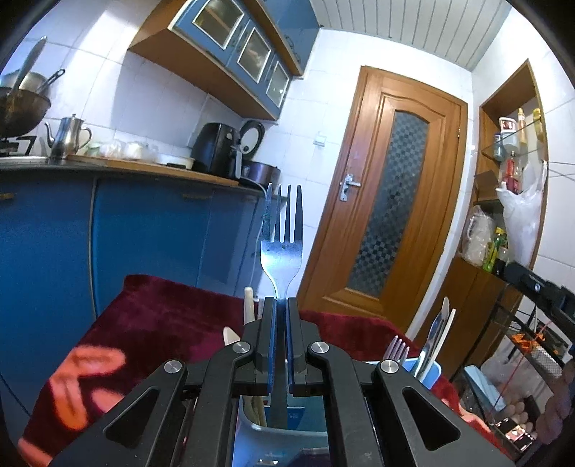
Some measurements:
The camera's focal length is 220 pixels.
Work out how far the point at (341, 199) is from the camera's viewpoint.
A. 2.83 m B. 1.36 m
B. 1.36 m
The point at (311, 292) closer than the point at (142, 371)?
A. No B. Yes
A. No
What depth does the camera see the point at (288, 138) at?
A. 0.68 m B. 1.43 m
B. 1.43 m
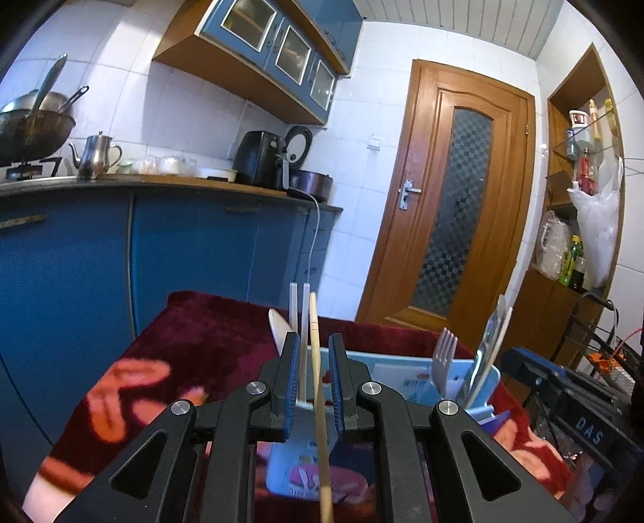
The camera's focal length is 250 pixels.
Work out how far the point at (302, 216) is from the camera's viewpoint.
A. 1.90 m B. 0.66 m C. 1.12 m
C. 1.12 m
The point at (294, 359) closer than the point at (333, 78)?
A. No B. Yes
B. Yes
What depth does the camera see the point at (433, 375) at?
A. 0.05 m B. 0.02 m C. 0.17 m D. 0.09 m
C. 0.17 m
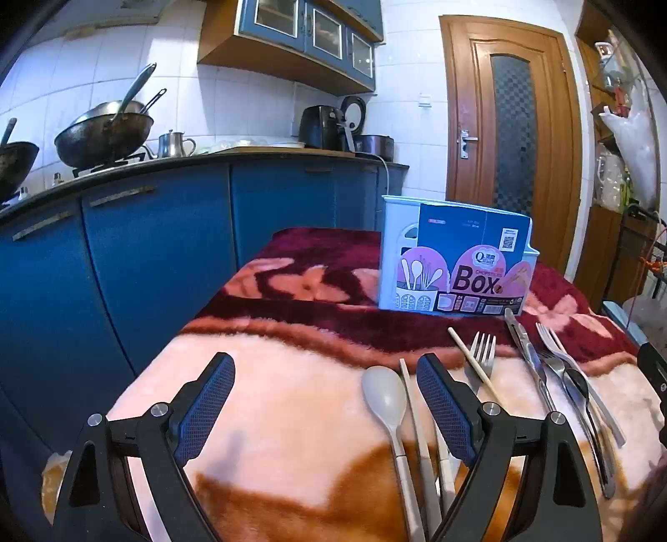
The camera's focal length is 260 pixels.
Work out how far the point at (423, 78) is from the camera's viewpoint.
A. 1.14 m B. 3.08 m C. 1.87 m
A. 1.14 m
The point at (166, 369) closer than the point at (281, 469)?
A. No B. Yes
A. No
What depth does the camera see the point at (384, 150) at?
A. 1.33 m B. 2.84 m C. 0.62 m D. 0.29 m
A. 1.33 m
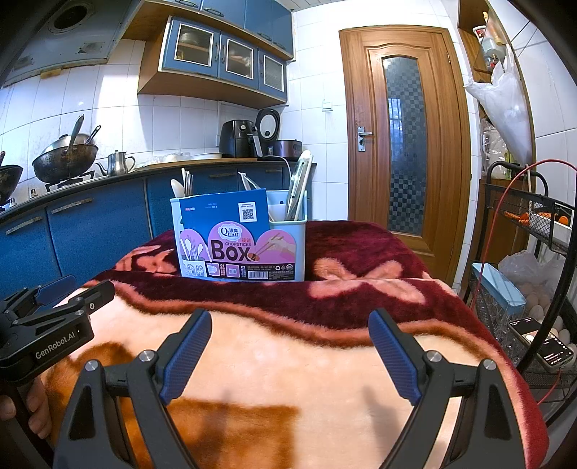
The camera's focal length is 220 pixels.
Work out how far the point at (127, 231) is from the camera's viewpoint.
A. 0.60 m B. 0.43 m C. 0.85 m
A. 0.60 m
The point at (299, 107) closer than the point at (389, 368)?
A. No B. Yes
A. No
What depth does the camera see the point at (281, 439) at?
A. 0.05 m B. 0.09 m C. 0.03 m
B. 0.09 m
